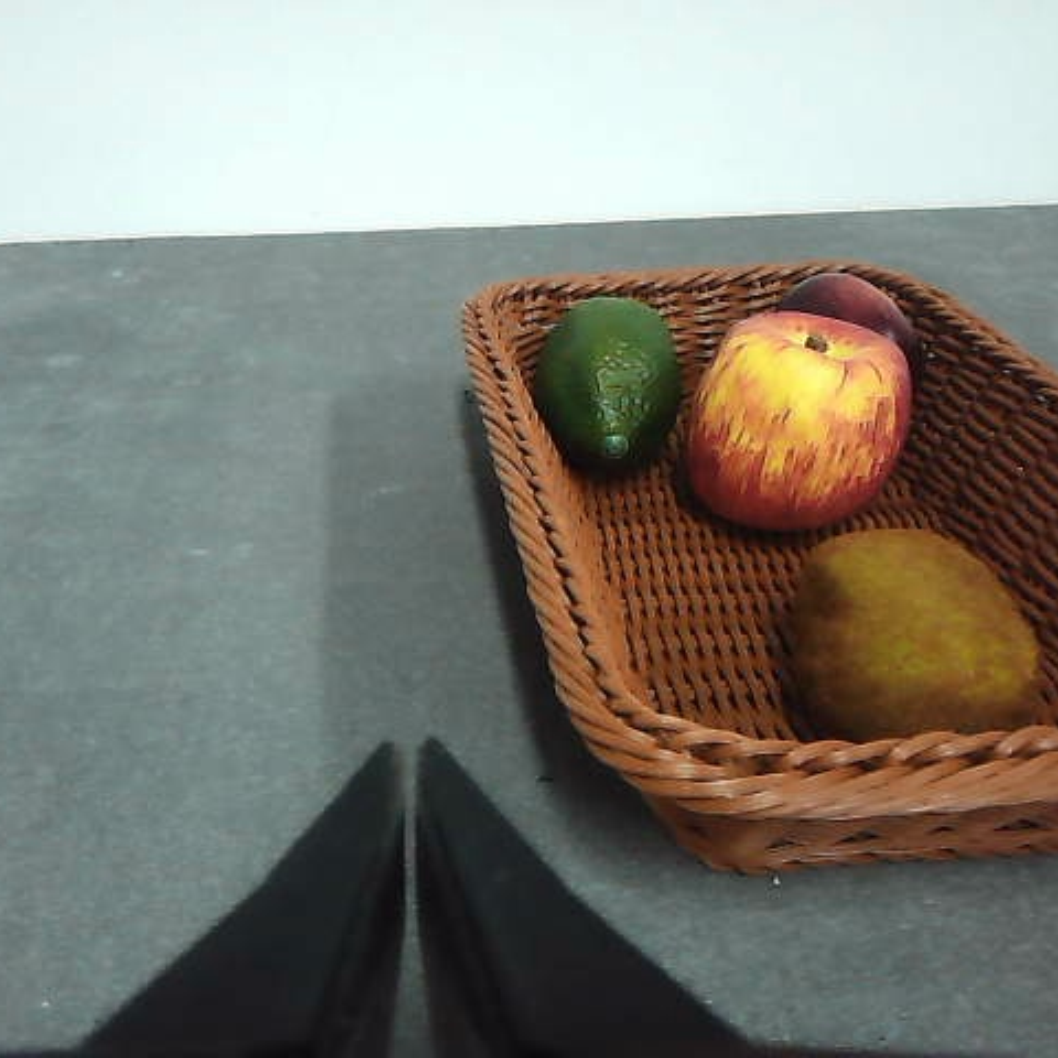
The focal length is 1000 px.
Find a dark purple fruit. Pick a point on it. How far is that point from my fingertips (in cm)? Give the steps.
Where the fingertips would meet: pixel (419, 771), depth ≈ 12.3 cm
Dark purple fruit: pixel (856, 300), depth ≈ 37.0 cm
Forward = object depth - fingertip depth = 37.0 - 12.3 = 24.7 cm
Right of the fingertips ≈ 16.3 cm
Down from the fingertips ≈ -11.4 cm
Distance = √(forward² + right² + down²) = √(24.7² + 16.3² + (-11.4)²) = 31.7 cm
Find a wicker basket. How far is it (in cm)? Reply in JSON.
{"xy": [616, 664], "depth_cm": 21.9}
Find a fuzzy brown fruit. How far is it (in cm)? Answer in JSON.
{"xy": [918, 635], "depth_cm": 24.2}
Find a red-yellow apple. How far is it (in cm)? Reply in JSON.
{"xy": [796, 417], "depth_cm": 31.4}
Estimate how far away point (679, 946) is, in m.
0.231
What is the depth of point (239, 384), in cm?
48.8
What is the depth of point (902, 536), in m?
0.268
